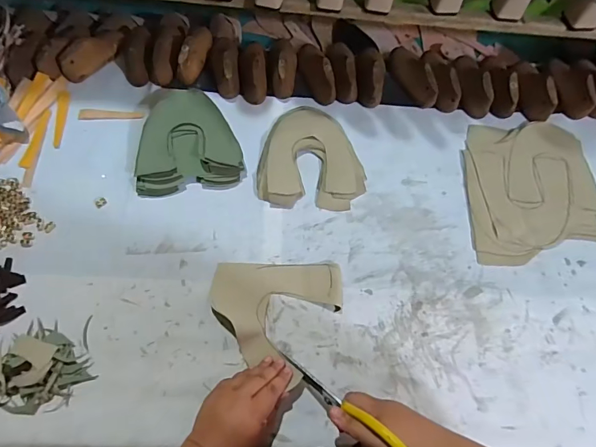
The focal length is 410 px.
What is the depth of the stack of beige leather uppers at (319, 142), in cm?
69.2
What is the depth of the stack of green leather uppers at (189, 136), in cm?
68.6
